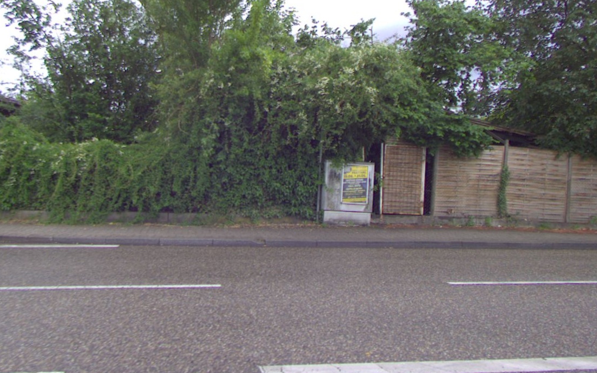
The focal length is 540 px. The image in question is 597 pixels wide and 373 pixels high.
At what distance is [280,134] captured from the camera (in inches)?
474

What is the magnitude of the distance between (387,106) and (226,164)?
3.77 metres

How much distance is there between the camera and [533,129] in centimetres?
1605

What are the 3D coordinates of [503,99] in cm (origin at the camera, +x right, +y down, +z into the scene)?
(638, -266, 1806)

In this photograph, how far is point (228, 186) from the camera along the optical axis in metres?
12.4

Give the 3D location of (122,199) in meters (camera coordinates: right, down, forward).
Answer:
(-3.95, 0.30, 11.75)

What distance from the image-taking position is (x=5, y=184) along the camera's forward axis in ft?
37.0

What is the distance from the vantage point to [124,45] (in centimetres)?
1386

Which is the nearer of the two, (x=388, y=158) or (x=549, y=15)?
(x=388, y=158)

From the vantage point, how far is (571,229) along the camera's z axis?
1422cm

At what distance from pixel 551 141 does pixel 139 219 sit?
10713mm

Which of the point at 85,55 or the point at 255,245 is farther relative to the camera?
the point at 85,55

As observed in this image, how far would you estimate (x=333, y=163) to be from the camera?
1245 centimetres

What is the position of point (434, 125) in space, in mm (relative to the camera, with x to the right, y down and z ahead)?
(3081, -1364, 12970)

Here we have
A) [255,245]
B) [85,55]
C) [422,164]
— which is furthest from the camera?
[85,55]

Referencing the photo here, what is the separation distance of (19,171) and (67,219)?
162cm

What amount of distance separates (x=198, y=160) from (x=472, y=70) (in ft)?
29.2

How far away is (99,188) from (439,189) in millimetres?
8136

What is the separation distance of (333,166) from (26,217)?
7.16m

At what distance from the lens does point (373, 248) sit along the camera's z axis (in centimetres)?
1018

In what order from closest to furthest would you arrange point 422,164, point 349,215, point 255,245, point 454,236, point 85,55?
point 255,245
point 454,236
point 349,215
point 422,164
point 85,55

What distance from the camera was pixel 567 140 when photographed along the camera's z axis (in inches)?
596

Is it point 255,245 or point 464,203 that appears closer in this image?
point 255,245
